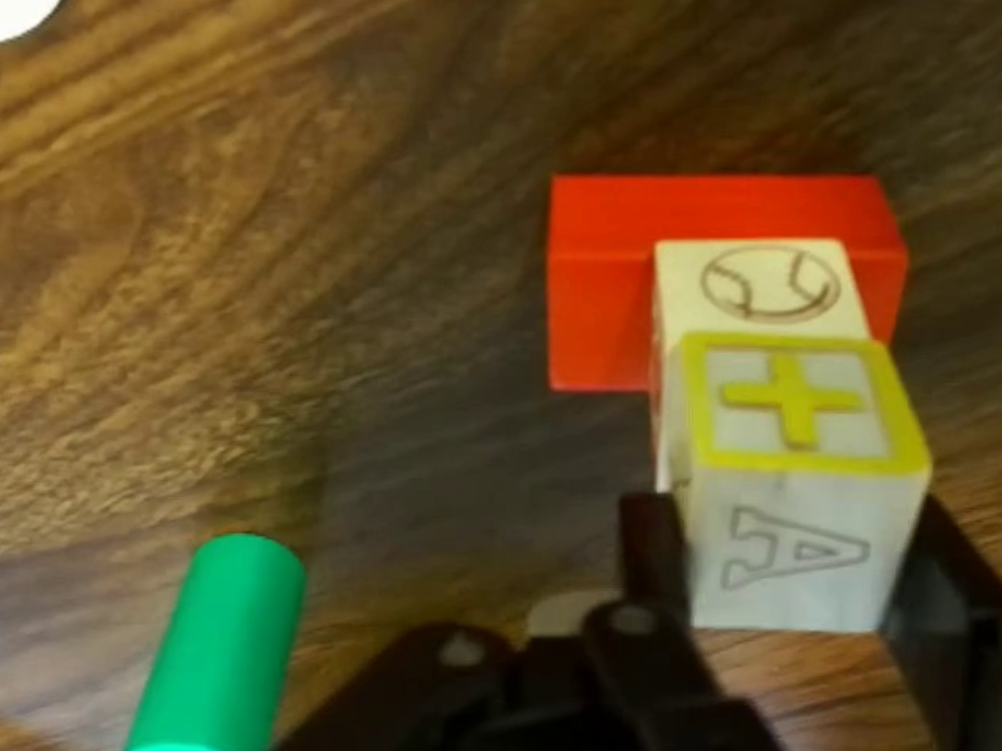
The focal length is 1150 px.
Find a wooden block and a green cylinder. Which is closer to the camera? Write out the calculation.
Wooden block: pixel (797, 461), depth ≈ 14.2 cm
Green cylinder: pixel (204, 717), depth ≈ 23.4 cm
Depths: 14.2 < 23.4
Answer: wooden block
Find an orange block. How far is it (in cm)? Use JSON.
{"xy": [615, 215], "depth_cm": 19.8}
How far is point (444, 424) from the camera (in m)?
0.250
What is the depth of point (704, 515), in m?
0.146
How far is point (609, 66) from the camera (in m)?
0.198
